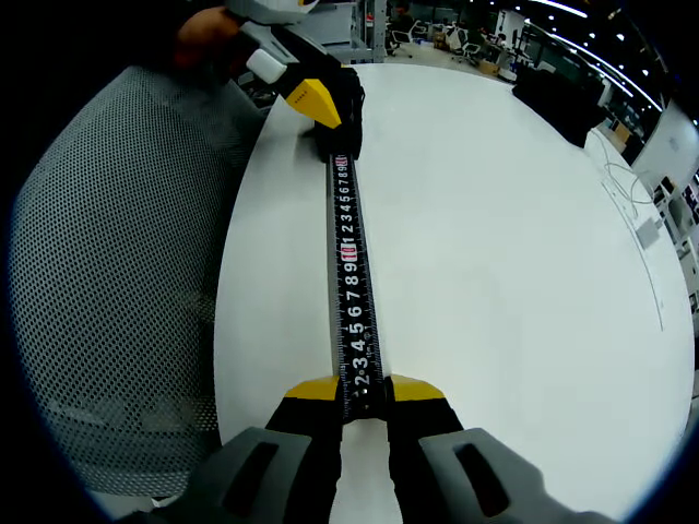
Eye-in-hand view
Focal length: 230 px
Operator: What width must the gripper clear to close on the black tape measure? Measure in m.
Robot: 0.023
